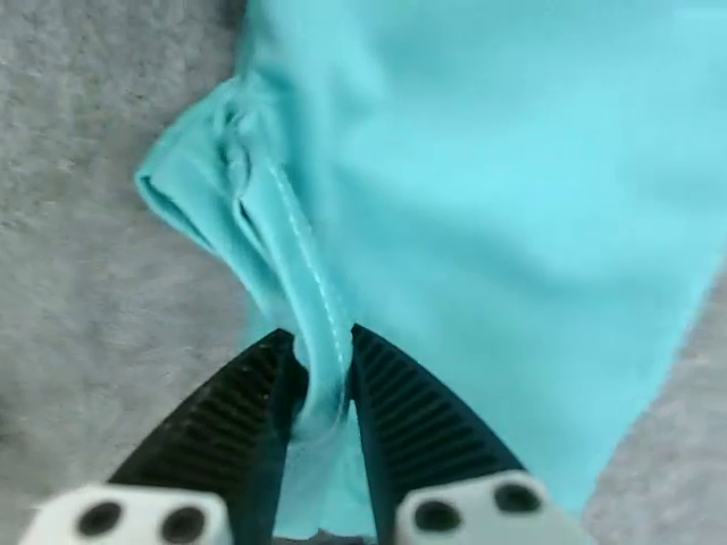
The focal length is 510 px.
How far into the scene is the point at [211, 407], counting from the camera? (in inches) 3.8 in
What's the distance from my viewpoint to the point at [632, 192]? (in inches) 5.5 in
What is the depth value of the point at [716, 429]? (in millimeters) 185 mm
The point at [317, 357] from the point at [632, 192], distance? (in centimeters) 9.4 cm
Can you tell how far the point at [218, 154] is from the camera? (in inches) 5.2 in
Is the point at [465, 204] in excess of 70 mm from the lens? yes
